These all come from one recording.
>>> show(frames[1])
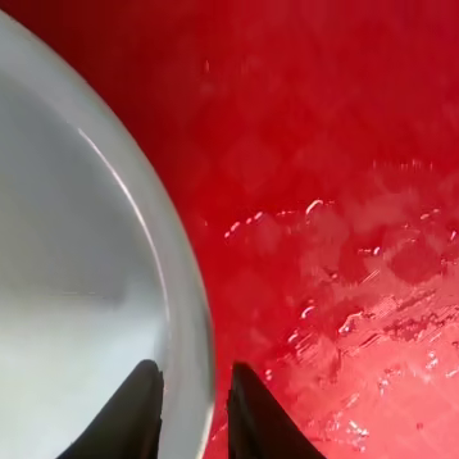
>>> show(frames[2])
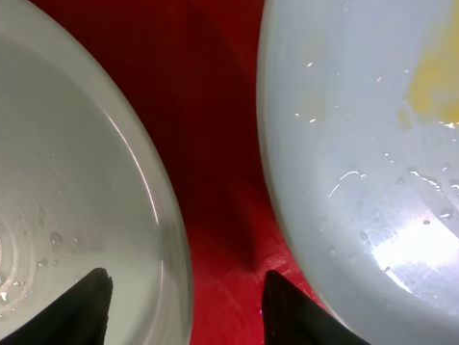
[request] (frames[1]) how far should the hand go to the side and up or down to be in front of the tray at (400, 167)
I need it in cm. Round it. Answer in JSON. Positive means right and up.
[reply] {"right_cm": 5, "up_cm": 4}
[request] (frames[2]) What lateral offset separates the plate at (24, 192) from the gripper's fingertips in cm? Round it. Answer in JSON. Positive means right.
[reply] {"right_cm": -6}
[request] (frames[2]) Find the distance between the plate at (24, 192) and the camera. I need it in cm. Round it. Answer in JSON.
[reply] {"answer_cm": 11}
